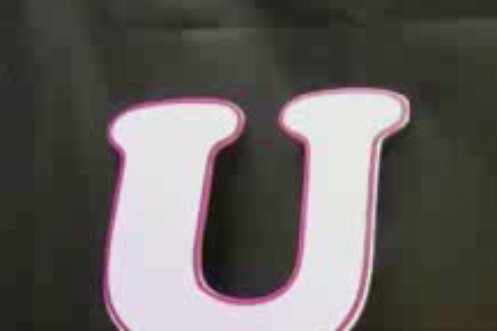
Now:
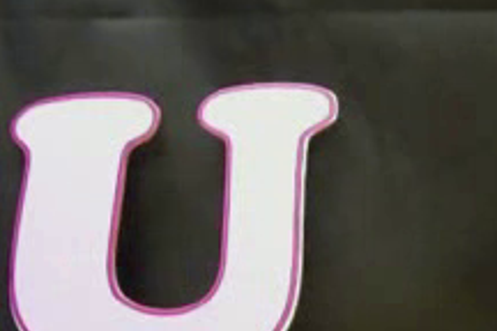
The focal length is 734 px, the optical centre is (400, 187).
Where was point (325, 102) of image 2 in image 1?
[397, 106]
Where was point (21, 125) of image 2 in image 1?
[117, 129]
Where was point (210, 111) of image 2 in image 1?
[290, 116]
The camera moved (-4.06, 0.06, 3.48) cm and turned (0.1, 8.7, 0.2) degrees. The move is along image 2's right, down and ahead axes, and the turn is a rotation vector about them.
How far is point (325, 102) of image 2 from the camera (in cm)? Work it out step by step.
Match in image 1: (397, 106)
Lens distortion: too large to triangulate
Depth by eye ~ 68.7 cm
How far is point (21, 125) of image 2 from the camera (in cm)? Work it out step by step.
Match in image 1: (117, 129)
Lens distortion: too large to triangulate
Depth by eye ~ 68.0 cm
